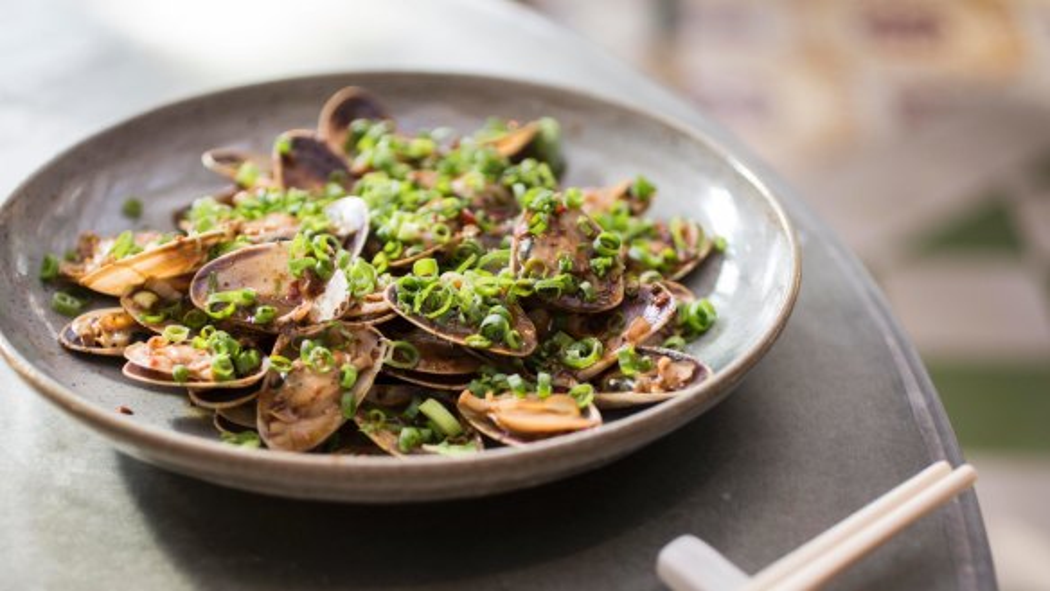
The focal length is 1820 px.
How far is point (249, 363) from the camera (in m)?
0.534
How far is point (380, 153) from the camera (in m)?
0.650
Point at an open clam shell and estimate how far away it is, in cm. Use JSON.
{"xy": [464, 331], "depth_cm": 54.2}
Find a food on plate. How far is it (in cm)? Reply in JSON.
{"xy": [398, 291], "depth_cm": 54.9}
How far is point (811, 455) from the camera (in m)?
0.557
